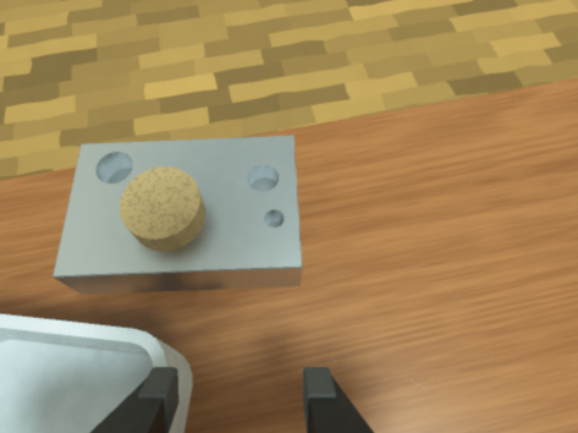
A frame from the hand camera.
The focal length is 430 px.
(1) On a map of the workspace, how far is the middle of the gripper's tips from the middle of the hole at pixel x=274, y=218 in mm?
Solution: About 74 millimetres
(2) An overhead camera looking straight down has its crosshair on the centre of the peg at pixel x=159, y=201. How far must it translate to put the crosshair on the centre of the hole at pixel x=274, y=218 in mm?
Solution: About 50 millimetres
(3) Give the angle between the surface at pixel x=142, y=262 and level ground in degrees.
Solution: About 0°
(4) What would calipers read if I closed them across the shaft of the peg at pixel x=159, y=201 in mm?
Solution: About 35 millimetres
